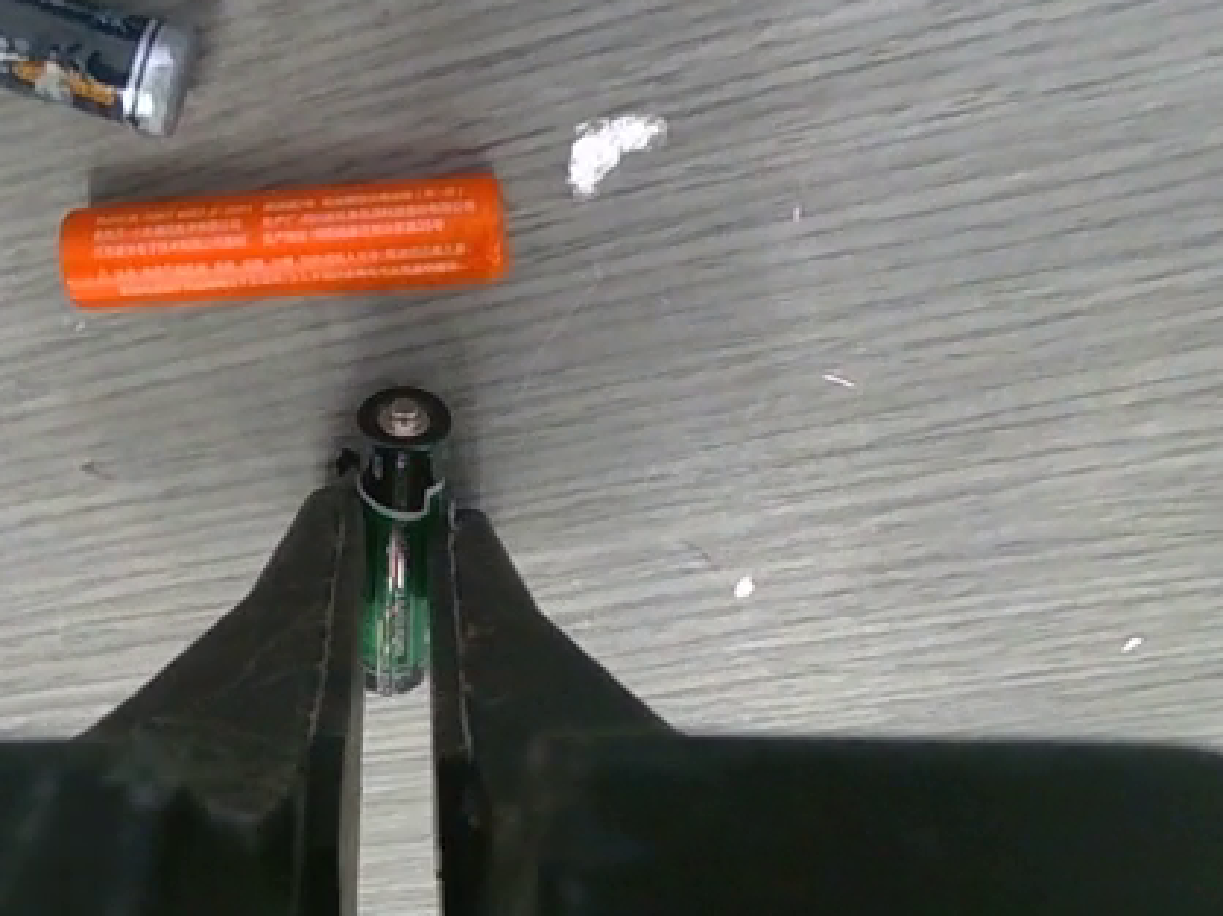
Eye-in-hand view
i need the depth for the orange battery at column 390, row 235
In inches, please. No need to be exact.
5 in
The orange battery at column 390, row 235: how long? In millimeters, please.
43 mm
